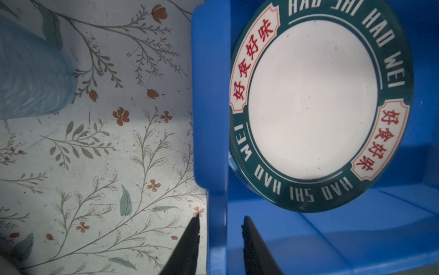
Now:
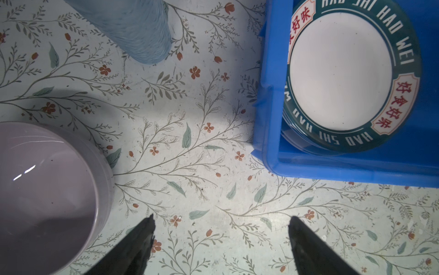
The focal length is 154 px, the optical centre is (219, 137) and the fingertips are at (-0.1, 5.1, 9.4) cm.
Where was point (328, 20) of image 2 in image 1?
[298, 33]
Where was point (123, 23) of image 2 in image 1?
out of view
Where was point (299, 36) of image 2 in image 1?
[258, 63]
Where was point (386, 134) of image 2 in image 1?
[367, 179]
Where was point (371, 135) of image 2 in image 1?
[351, 181]
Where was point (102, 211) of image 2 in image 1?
out of view
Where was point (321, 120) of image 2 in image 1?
[292, 170]
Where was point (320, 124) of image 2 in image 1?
[291, 175]
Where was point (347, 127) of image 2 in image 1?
[324, 173]
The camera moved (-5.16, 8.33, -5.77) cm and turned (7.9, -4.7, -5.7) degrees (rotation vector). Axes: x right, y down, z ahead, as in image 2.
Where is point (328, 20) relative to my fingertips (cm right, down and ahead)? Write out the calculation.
Same point in image 1: (298, 33)
Lens distortion: small, but non-square pixels can throw off triangulation
Estimated depth ≈ 20.6 cm
Right of the camera ≈ 14.6 cm
Down from the camera ≈ -14.6 cm
Offset = (right, down, depth) - fingertips = (14.6, -14.6, 20.6) - (-0.1, 5.1, 9.4) = (14.7, -19.7, 11.2) cm
Is that point where the fingertips would close? no
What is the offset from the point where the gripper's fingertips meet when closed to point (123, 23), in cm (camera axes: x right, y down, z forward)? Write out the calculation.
Same point in image 1: out of view, so can't triangulate
Estimated depth ≈ 13.5 cm
Right of the camera ≈ -8.4 cm
Down from the camera ≈ -9.3 cm
Offset = (right, down, depth) - fingertips = (-8.4, -9.3, 13.5) - (-0.1, 5.1, 9.4) = (-8.3, -14.4, 4.1) cm
Is that point where the fingertips would close? no
